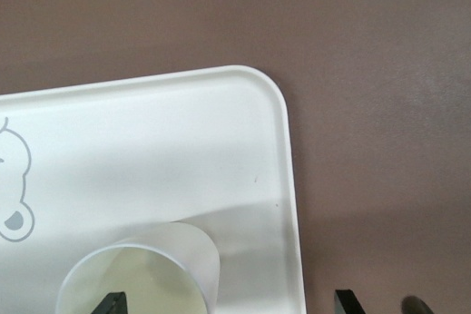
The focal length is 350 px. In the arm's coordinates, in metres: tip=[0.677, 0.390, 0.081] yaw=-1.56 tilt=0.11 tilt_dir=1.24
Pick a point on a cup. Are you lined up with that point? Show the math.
Cup: pixel (165, 267)
Going straight down, the gripper lands at: (248, 246)
Error right in the picture ≈ -0.059 m
Error up in the picture ≈ -0.016 m
Picture right, in the arm's axes = (cos(yaw), sin(yaw)) = (cos(-1.56), sin(-1.56)) = (0.011, -1.000)
Picture up, in the arm's axes = (-sin(yaw), cos(yaw)) = (1.000, 0.011)
Move = error right × picture right + error up × picture up = -0.059 × (0.011, -1.000) + (-0.016) × (1.000, 0.011) = (-0.017, 0.059) m
Target = tip + move = (0.677, 0.390) + (-0.017, 0.059) = (0.660, 0.449) m
Length of the move = √((-0.017)² + 0.059²) = 0.061 m
Lined up (within 0.02 m)? 0.061 ≥ 0.02, so no
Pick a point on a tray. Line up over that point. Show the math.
Tray: pixel (74, 169)
Going straight down, the gripper lands at: (248, 246)
Error right in the picture ≈ -0.123 m
Error up in the picture ≈ 0.053 m
Picture right, in the arm's axes = (cos(yaw), sin(yaw)) = (cos(-1.56), sin(-1.56)) = (0.011, -1.000)
Picture up, in the arm's axes = (-sin(yaw), cos(yaw)) = (1.000, 0.011)
Move = error right × picture right + error up × picture up = -0.123 × (0.011, -1.000) + 0.053 × (1.000, 0.011) = (0.052, 0.124) m
Target = tip + move = (0.677, 0.390) + (0.052, 0.124) = (0.729, 0.514) m
Length of the move = √(0.052² + 0.124²) = 0.134 m
Already lined up (within 0.02 m)? 0.134 ≥ 0.02, so no
